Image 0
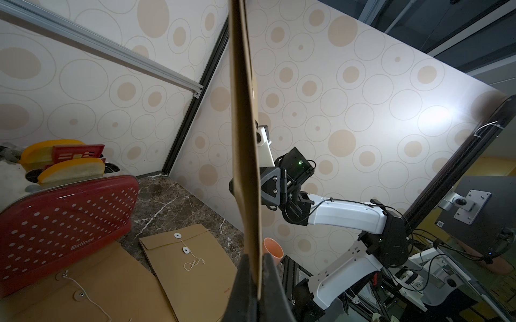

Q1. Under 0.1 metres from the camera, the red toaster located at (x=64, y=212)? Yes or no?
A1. No.

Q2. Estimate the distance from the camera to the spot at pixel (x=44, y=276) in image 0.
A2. 0.351 metres.

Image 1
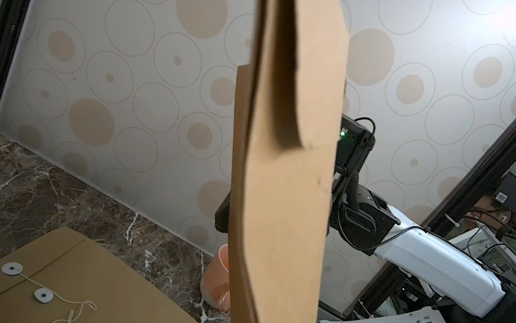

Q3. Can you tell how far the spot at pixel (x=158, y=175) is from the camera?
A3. 0.772 metres.

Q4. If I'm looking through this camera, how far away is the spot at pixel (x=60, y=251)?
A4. 0.541 metres.

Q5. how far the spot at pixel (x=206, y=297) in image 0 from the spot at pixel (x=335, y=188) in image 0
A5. 0.599 metres.

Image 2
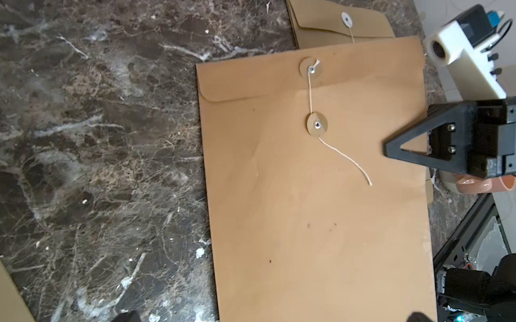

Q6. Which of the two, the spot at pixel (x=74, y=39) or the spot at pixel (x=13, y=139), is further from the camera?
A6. The spot at pixel (x=74, y=39).

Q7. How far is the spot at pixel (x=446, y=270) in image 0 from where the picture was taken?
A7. 0.690 metres.

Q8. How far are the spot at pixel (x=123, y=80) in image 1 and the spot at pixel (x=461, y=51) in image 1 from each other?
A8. 0.722 metres.

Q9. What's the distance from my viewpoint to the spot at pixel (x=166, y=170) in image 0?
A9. 0.938 metres.

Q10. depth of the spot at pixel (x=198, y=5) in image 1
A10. 0.653 metres.

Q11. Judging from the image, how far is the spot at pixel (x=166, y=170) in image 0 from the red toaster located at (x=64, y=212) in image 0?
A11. 0.619 metres.

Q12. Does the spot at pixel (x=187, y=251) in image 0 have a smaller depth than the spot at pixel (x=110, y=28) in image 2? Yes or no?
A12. No.

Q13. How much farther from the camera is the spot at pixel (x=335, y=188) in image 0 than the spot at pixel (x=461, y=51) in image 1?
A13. 0.146 metres.

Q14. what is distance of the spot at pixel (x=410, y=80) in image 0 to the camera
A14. 0.659 metres.

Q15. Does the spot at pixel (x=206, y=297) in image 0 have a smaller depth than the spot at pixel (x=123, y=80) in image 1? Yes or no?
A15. Yes.

